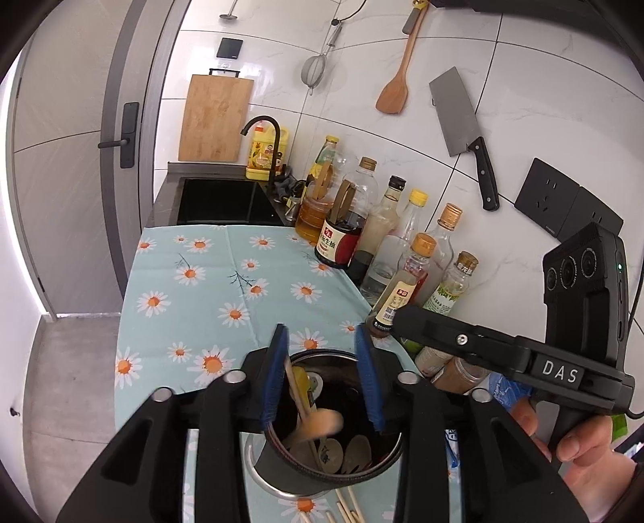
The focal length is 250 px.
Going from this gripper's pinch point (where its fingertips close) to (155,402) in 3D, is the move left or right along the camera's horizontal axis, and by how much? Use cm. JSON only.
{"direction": "left", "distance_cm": 5.5}

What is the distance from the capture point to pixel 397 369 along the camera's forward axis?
0.296 feet

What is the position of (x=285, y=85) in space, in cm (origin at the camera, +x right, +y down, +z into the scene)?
(-15.9, -76.3, 81.8)

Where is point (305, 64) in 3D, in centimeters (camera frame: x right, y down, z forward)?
(-7.0, -78.9, 71.4)

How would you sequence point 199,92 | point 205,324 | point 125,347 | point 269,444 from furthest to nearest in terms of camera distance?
point 199,92 → point 205,324 → point 125,347 → point 269,444

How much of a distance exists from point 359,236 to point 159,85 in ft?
3.13

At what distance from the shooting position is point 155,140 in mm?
732

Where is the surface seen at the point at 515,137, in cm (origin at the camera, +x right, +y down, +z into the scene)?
(30.4, -20.9, 26.4)

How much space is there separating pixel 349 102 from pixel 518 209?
592 mm

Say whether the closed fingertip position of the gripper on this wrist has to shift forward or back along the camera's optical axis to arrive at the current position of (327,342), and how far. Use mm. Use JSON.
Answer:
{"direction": "forward", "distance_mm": 270}

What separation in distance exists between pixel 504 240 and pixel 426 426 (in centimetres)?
37.4

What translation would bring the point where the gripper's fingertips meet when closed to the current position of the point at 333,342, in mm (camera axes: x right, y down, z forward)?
(17, 88, 274)

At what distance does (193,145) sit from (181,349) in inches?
33.38

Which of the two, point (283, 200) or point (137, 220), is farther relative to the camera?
point (137, 220)

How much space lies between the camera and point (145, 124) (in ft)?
2.20

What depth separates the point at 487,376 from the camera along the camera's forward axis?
0.30 m

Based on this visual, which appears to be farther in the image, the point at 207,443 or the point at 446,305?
the point at 446,305

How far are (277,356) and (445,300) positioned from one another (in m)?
0.34

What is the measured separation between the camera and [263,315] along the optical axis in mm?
412

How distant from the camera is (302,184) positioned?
0.80 metres

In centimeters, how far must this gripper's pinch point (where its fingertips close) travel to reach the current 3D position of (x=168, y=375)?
27.1

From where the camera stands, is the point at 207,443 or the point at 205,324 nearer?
the point at 207,443

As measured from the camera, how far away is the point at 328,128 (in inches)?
29.33

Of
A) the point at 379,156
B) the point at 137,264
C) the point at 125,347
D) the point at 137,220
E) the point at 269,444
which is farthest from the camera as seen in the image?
the point at 137,220

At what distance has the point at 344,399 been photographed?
7.90 inches

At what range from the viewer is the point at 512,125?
0.26m

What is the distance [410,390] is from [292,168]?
3.499 ft
